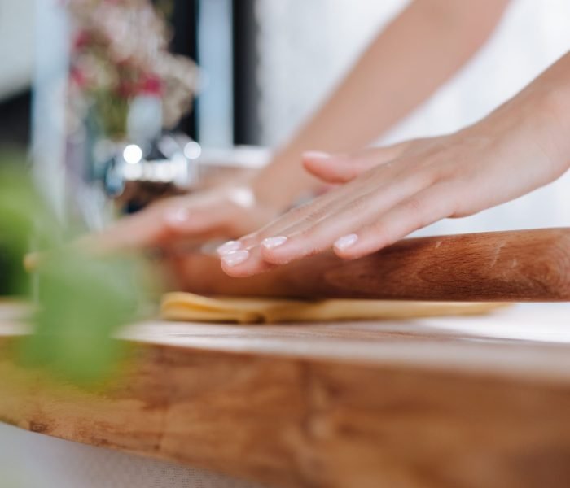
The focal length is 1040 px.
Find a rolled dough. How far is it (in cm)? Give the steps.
Pixel: (308, 310)
Opposite edges: (161, 310), (506, 305)
Apparent size = √((506 - 161)² + (310 - 305)²) = 345 px
Actual size ≈ 19.0 cm
Distance from the camera = focal length · actual size / apparent size = 1040 · 19.0 / 345 = 57.3 cm
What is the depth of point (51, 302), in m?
0.374
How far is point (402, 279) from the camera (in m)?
0.519
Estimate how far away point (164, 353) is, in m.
0.395
